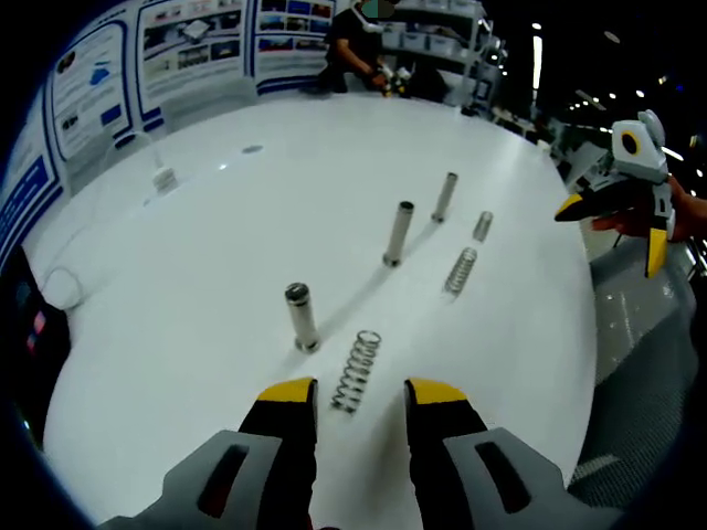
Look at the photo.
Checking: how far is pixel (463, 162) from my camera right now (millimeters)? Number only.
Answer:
400
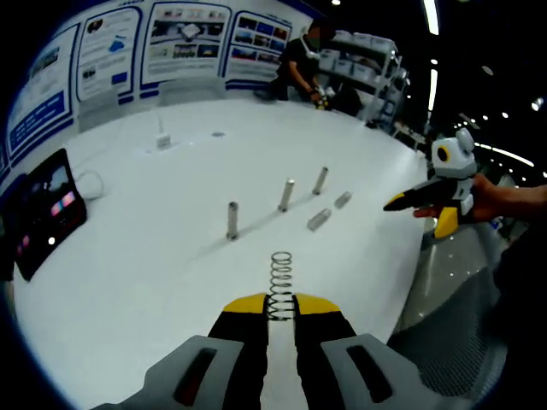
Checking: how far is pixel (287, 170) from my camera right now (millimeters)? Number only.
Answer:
399
